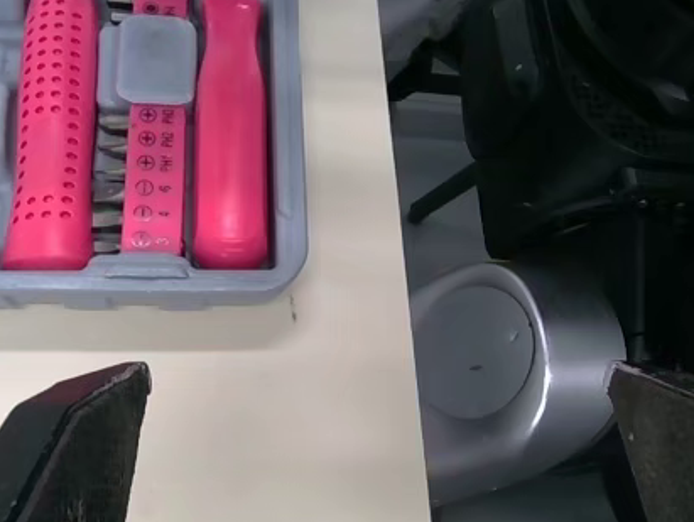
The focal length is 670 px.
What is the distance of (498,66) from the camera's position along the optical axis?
284mm

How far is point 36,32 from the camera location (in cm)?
19.1

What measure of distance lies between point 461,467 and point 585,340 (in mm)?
73

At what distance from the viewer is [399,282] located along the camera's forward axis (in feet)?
0.671

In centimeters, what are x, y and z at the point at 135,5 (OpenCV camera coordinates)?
(-6.4, -7.7, 20.5)

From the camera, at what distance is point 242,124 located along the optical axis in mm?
193

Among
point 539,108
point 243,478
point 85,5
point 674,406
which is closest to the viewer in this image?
point 674,406

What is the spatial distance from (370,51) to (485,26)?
86 mm

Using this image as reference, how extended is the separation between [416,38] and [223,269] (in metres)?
0.252

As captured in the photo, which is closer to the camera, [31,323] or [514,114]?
[31,323]

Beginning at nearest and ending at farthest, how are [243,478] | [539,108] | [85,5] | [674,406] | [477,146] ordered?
[674,406] → [243,478] → [85,5] → [539,108] → [477,146]

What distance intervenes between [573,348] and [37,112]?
0.668 feet

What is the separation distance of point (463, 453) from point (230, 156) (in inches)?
6.30

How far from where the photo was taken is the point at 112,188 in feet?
0.610

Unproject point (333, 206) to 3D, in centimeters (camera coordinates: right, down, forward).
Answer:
(-0.4, -1.6, 21.0)

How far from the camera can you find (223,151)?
0.622 ft

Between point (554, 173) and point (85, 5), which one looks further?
point (554, 173)

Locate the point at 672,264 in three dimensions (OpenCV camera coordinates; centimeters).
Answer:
(13.6, 0.2, 27.9)

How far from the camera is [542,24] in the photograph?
0.893 ft

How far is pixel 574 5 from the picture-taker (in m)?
0.256

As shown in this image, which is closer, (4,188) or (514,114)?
(4,188)

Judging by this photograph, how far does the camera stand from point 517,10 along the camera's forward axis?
283mm

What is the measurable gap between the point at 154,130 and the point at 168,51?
26 millimetres
